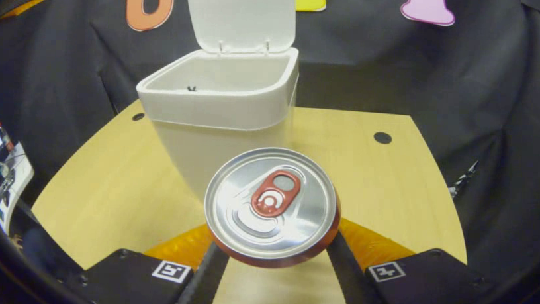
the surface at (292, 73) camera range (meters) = 0.252
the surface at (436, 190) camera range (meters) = 0.376
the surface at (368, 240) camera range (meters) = 0.101
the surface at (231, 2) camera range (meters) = 0.265
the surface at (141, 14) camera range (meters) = 0.546
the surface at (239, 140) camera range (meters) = 0.242
